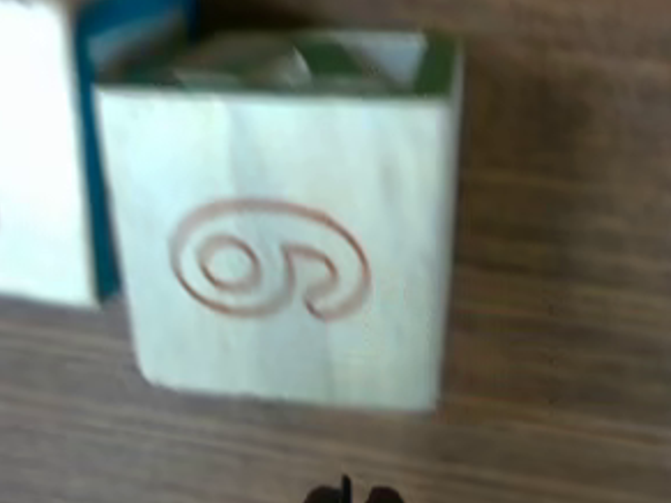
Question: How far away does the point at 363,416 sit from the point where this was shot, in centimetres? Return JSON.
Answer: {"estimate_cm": 10.8}

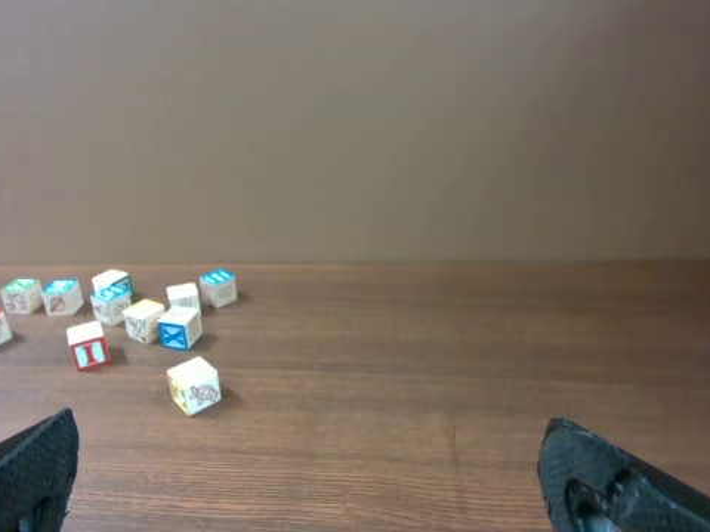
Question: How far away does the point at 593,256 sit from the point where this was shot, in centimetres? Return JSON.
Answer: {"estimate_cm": 65.9}

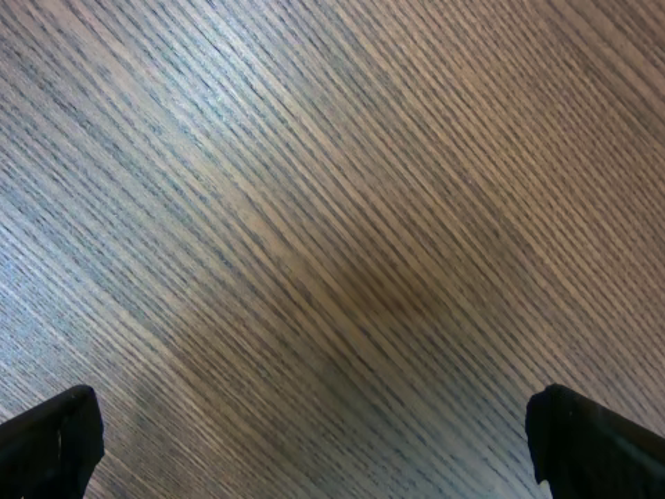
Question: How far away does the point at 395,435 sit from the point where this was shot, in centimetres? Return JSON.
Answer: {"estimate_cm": 12.6}

